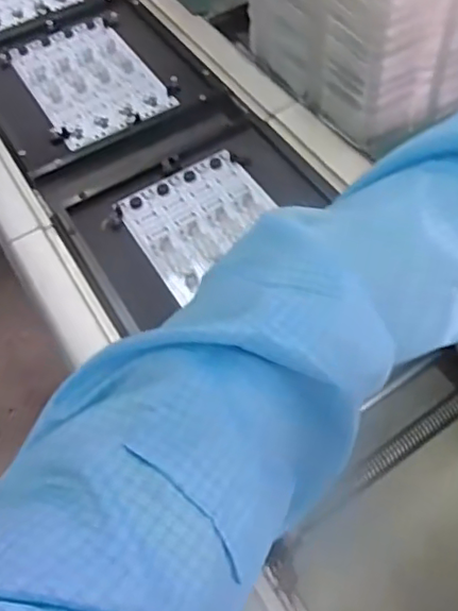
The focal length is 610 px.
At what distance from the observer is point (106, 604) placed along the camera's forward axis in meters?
0.19

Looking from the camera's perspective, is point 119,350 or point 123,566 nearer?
point 123,566

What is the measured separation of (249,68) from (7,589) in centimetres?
61.6

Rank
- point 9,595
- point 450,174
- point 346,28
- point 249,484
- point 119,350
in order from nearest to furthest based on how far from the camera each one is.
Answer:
point 9,595 < point 249,484 < point 119,350 < point 450,174 < point 346,28

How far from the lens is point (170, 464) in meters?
0.23

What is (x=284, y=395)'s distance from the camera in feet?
0.89

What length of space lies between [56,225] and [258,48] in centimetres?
31.3

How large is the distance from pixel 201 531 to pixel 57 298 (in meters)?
0.35

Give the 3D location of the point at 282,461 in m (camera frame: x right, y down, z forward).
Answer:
(0.023, 0.066, 0.268)

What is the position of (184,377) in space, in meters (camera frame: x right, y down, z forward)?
(-0.018, 0.029, 0.253)

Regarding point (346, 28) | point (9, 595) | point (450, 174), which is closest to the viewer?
point (9, 595)

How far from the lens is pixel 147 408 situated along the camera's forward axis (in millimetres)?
249

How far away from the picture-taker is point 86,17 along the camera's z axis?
2.514ft

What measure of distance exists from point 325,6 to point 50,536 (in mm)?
494

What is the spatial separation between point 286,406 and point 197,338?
49 millimetres

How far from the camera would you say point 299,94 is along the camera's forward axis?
2.107ft

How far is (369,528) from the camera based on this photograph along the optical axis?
53.0 cm

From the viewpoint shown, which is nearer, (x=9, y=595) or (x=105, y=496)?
(x=9, y=595)

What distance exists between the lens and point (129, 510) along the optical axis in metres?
0.22

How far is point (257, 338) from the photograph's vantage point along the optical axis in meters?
0.26

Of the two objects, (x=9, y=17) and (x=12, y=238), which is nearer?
(x=12, y=238)

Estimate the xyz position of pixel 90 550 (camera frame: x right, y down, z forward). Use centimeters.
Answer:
(-4.3, 7.6, 20.3)

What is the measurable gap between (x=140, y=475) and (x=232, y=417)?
0.04m
